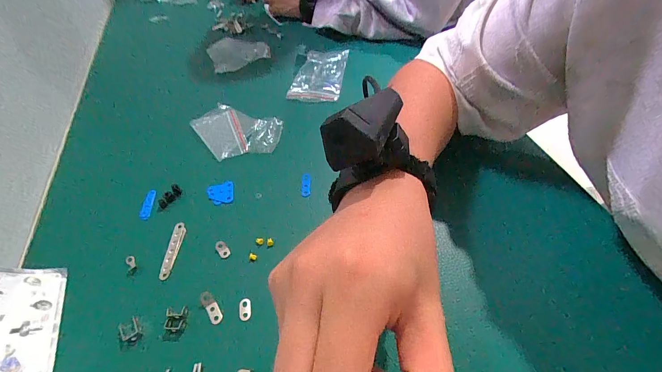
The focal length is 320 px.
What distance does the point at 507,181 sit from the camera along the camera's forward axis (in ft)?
1.16

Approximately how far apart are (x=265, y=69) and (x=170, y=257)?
0.35 metres

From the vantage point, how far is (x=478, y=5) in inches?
12.37

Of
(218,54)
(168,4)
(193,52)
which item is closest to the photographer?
(218,54)

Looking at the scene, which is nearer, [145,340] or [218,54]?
[145,340]

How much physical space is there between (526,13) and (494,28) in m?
0.03

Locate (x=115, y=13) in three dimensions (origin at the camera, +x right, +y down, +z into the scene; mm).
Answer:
(-497, -398, 744)

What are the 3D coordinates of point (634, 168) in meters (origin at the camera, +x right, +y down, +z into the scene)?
(0.238, -0.014, 0.253)

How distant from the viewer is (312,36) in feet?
1.85

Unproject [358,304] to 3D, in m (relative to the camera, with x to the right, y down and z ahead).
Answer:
(0.011, 0.045, 0.123)

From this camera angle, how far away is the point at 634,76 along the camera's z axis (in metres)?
0.25

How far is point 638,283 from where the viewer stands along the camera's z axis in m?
0.29

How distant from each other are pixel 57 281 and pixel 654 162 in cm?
52.5

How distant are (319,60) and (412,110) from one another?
9.29 inches

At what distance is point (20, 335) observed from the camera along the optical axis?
0.933ft

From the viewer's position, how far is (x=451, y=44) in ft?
1.06

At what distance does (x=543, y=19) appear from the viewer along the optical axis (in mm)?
255

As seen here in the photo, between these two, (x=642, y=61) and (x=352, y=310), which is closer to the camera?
(x=352, y=310)

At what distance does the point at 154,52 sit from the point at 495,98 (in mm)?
820

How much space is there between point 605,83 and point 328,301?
28.7 centimetres

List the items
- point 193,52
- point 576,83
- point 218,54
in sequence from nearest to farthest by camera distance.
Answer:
point 576,83
point 218,54
point 193,52

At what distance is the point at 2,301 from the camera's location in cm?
29.1

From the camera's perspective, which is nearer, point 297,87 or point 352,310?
point 352,310
